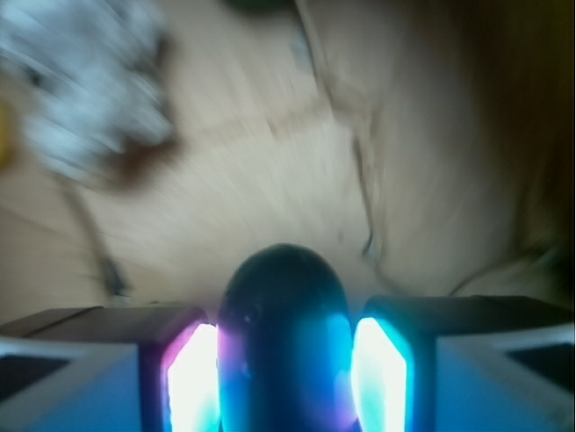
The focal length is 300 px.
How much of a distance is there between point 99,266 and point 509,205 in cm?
19.8

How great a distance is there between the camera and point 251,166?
14.0 centimetres

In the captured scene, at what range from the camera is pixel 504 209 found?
134 mm

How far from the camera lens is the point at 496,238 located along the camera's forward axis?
0.134 meters

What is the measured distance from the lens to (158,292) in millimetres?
139

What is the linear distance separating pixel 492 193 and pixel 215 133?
134 mm

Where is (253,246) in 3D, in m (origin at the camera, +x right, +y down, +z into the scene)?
(-0.009, 0.012, 0.139)

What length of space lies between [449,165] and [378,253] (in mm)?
53

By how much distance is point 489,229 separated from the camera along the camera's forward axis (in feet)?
0.440

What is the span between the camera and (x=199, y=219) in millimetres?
140

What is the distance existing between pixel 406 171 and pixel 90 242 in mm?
154

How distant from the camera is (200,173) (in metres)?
0.140

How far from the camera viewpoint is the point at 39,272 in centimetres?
13.8

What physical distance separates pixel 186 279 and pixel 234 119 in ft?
0.257

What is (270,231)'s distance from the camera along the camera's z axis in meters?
0.139

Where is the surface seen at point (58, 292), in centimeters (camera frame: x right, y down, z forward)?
(-10.5, 3.5, 13.8)

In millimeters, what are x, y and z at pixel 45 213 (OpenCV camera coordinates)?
(-112, -3, 139)

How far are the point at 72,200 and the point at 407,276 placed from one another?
0.537ft
